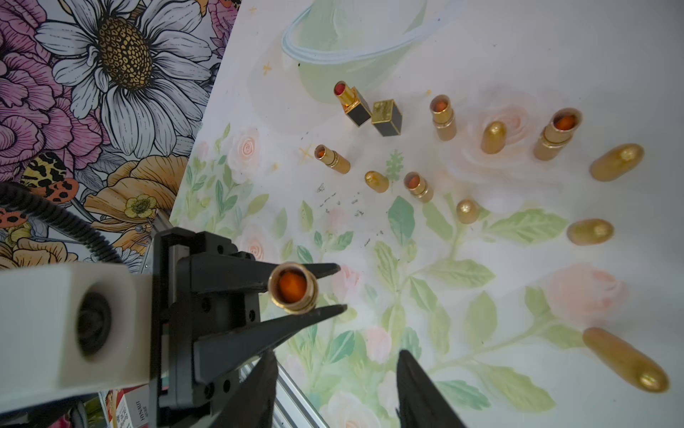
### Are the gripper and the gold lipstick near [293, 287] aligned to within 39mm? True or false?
true

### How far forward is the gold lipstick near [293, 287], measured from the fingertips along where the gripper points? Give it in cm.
Looks like 3.5cm.

